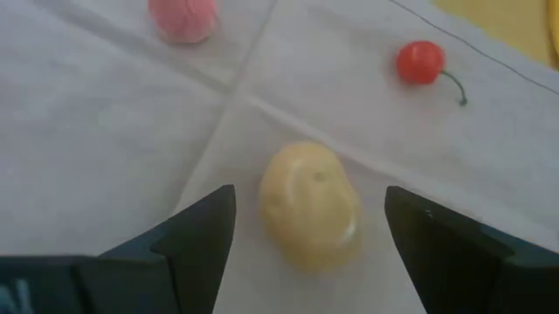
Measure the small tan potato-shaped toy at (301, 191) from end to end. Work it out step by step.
Physical size ≈ 5.5 cm
Opposite edges: (281, 151), (339, 264)
Size in pixels = √((339 − 281)² + (264 − 151)²) = 127 px
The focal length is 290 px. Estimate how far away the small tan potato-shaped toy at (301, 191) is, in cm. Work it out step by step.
Distance = focal length × physical size / size in pixels = 290 × 5.5 / 127 = 12.6 cm
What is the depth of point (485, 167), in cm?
17.6
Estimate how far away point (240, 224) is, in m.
0.133
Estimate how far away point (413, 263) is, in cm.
8.8
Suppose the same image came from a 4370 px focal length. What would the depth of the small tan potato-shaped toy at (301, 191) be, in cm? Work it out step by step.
Distance = focal length × physical size / size in pixels = 4370 × 5.5 / 127 = 189.3 cm
